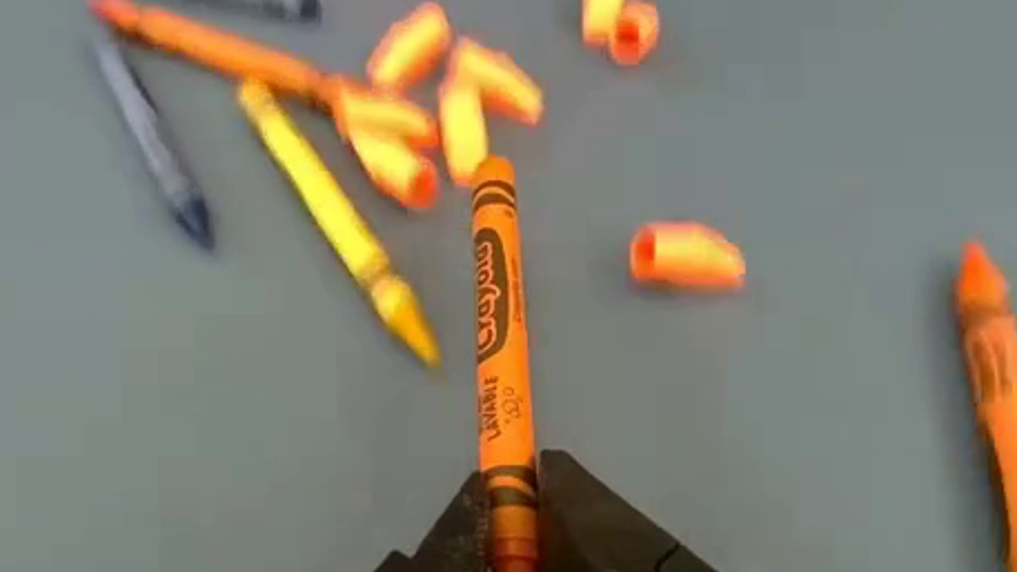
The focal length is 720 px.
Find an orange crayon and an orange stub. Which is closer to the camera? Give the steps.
Orange crayon: pixel (504, 361), depth ≈ 11.0 cm
Orange stub: pixel (686, 257), depth ≈ 15.4 cm
Compare the depths: 11.0 < 15.4
Closer to the camera: orange crayon
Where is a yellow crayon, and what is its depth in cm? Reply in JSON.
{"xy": [350, 237], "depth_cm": 15.9}
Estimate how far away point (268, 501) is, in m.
0.131
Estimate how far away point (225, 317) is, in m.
0.155
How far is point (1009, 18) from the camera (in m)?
0.220
